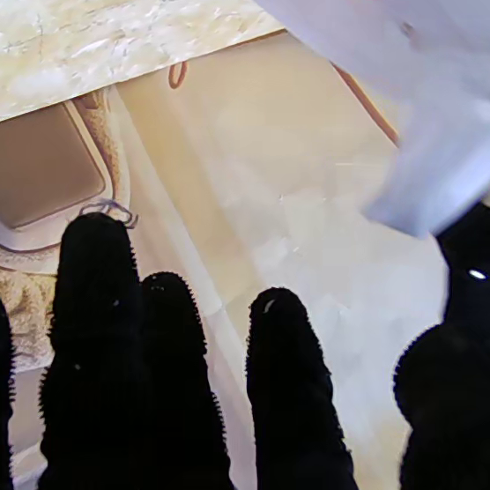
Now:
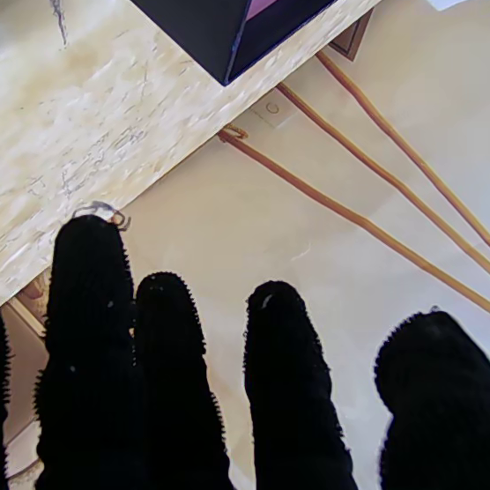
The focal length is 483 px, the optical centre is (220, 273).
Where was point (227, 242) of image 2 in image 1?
[281, 127]
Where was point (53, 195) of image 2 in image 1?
out of view
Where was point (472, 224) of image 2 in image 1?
out of view
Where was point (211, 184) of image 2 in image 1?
[283, 69]
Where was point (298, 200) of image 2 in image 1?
[358, 116]
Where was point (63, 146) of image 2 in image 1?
out of view
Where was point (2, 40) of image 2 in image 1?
out of view
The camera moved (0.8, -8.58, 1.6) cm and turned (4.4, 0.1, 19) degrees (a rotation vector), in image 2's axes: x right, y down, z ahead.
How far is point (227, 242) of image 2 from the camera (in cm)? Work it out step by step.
Match in image 1: (281, 127)
Lens distortion: small
Without the rotation = (281, 127) rotated by (-4.4, -0.1, -19) degrees = (235, 155)
Shift in y = 155 − 242 = -87 px
Pixels from centre = 155 − 273 = -118 px
Depth = (focal length × move down − pixels from centre × move ahead) ÷ shift = (483 × (-8.58) − (-118) × 1.6) ÷ (-87) = (-4144.14 − (-188.8)) ÷ (-87) = -3955.34 ÷ (-87) = 45.5 cm
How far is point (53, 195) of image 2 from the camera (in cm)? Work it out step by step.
Match in image 1: out of view, so can't triangulate
Estimated depth ≈ 31.0 cm
